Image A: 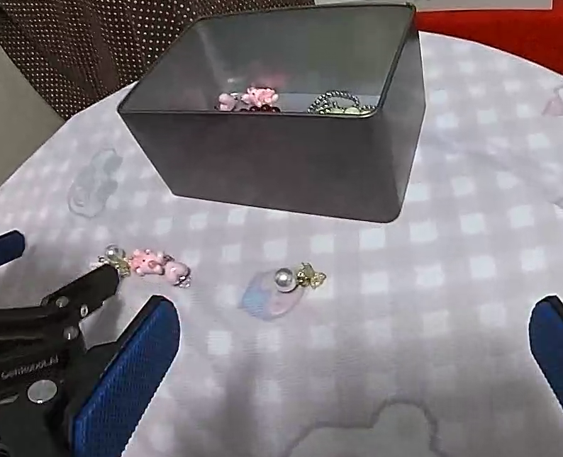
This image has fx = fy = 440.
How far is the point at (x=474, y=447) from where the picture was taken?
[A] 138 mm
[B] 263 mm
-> [A]
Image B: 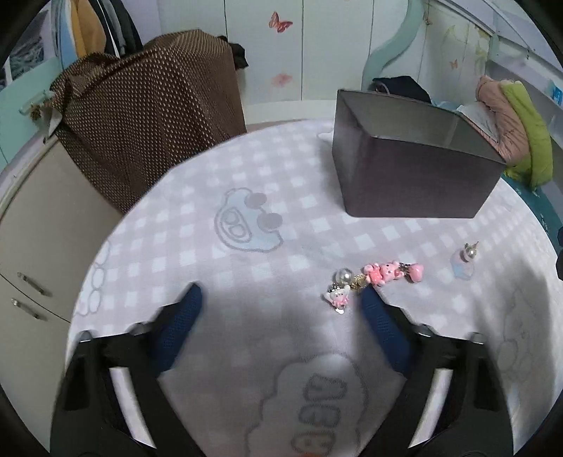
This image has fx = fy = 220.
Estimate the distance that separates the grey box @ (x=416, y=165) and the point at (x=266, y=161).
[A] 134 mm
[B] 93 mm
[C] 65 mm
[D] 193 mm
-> [A]
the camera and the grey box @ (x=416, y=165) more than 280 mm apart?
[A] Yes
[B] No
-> [B]
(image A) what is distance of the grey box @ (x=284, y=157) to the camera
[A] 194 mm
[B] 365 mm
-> [A]
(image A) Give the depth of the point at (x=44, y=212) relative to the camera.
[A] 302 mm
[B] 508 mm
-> [A]
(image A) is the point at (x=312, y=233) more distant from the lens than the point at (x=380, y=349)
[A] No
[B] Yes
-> [B]
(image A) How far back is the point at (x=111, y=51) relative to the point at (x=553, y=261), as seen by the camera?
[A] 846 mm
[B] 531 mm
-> [B]
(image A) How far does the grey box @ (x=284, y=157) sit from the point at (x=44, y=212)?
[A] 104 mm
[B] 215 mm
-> [B]
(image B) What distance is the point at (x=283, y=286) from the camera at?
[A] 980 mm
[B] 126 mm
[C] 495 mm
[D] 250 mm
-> [B]
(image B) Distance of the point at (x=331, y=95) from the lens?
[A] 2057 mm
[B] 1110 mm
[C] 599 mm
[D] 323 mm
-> [B]
